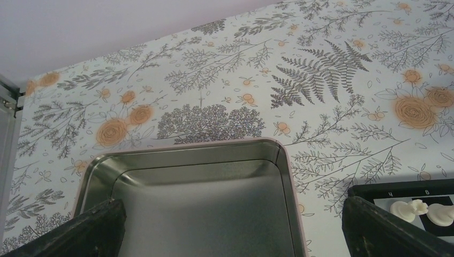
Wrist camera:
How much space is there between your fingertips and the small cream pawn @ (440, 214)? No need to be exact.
~8 inches
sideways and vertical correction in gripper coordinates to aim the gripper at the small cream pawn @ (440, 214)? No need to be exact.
7 inches to the right, then 3 inches down
